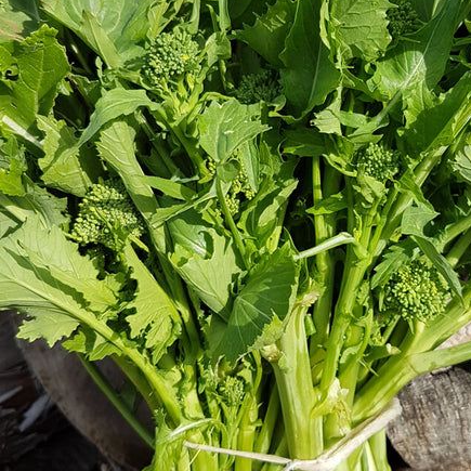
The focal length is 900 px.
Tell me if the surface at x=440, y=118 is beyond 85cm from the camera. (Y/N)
N
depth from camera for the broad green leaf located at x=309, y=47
52.8cm
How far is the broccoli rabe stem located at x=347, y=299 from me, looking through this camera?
57.0cm
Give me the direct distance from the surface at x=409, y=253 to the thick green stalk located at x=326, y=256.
5.4cm
